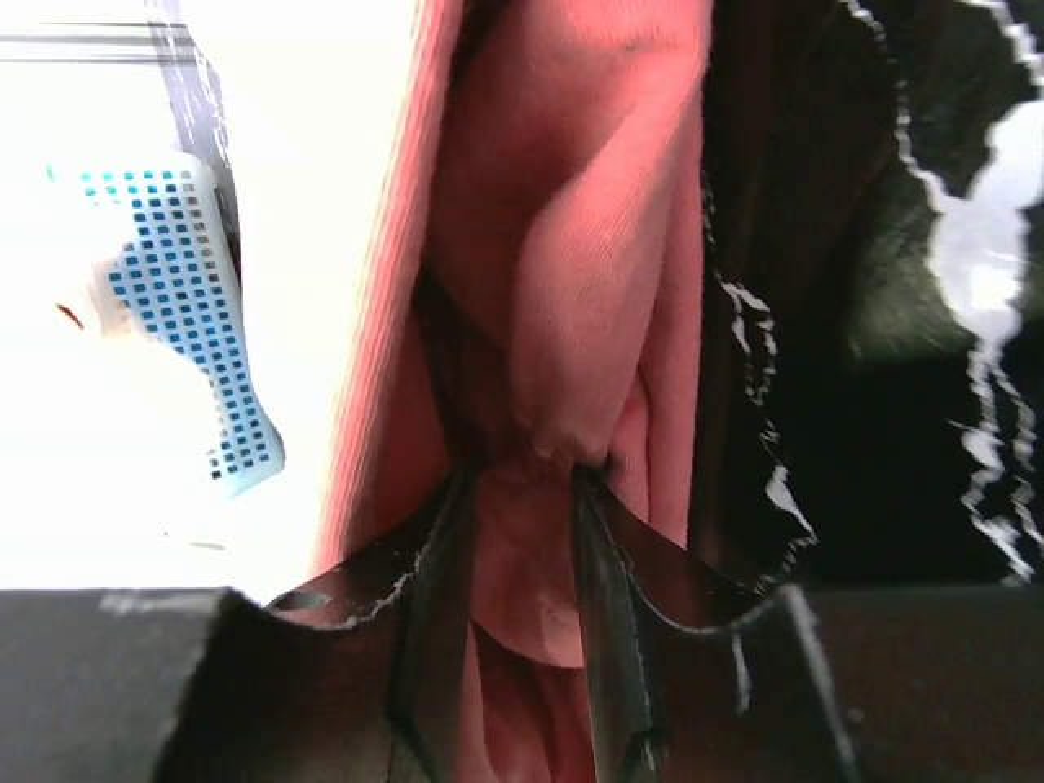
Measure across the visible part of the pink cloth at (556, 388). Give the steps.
Actual size ≈ 6.3 cm
Edge pixels: (362, 373), (696, 399)
Size in the image = sqrt((696 - 362)^2 + (399 - 373)^2) = 335 px
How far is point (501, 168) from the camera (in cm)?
11.6
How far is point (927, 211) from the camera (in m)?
0.082
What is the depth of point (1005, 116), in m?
0.072
